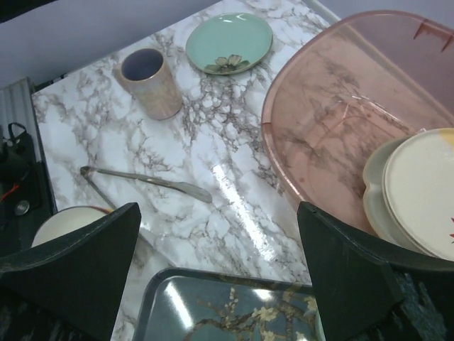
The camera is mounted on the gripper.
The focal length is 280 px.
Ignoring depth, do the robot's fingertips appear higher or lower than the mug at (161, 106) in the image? lower
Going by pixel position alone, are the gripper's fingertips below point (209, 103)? yes
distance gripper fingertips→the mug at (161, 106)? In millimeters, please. 443 millimeters
